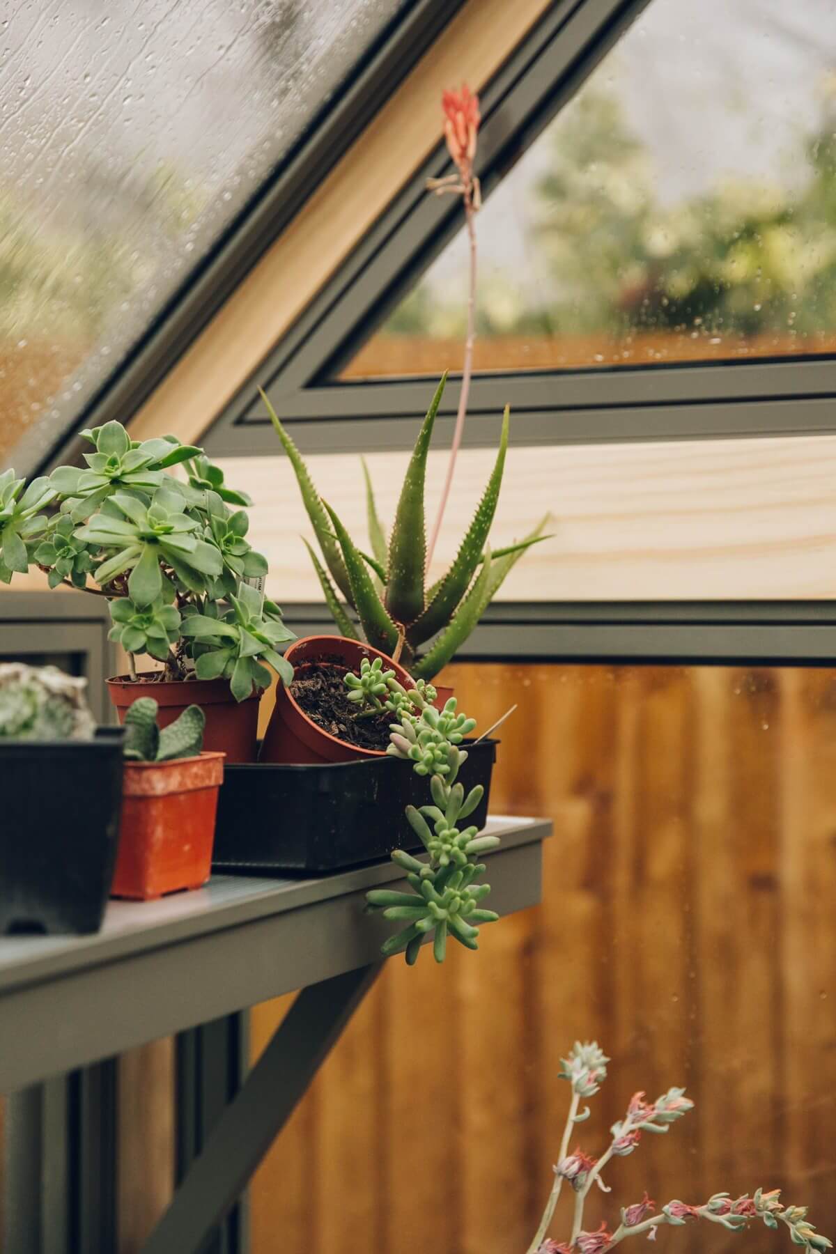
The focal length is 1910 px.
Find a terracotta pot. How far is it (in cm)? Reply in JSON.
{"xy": [304, 729], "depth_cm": 123.5}
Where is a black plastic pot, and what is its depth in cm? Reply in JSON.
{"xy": [327, 813], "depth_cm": 119.3}
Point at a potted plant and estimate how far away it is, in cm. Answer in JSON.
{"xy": [406, 543], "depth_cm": 140.5}
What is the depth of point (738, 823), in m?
1.57
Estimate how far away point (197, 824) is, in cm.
113.2
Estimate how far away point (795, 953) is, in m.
1.55
